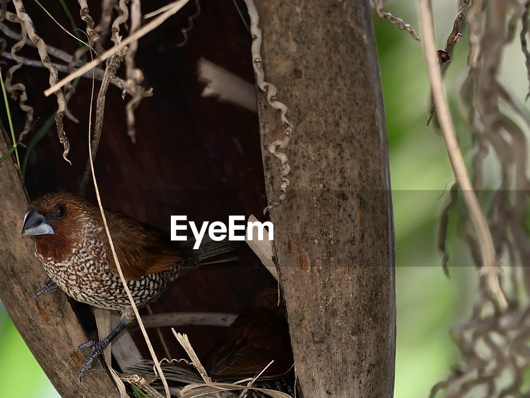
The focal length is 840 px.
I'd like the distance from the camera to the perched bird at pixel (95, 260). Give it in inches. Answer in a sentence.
The depth of the perched bird at pixel (95, 260) is 15.1 in.
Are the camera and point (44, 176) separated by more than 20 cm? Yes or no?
yes
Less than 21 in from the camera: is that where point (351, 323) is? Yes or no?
yes
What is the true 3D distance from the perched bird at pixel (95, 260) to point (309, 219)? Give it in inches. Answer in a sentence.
In the real scene, the perched bird at pixel (95, 260) and point (309, 219) are separated by 4.0 in, point to point.
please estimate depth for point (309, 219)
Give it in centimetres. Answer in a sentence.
Point (309, 219) is at a depth of 35.2 cm.
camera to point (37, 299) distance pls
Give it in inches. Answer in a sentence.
The camera is separated from point (37, 299) by 15.0 in.
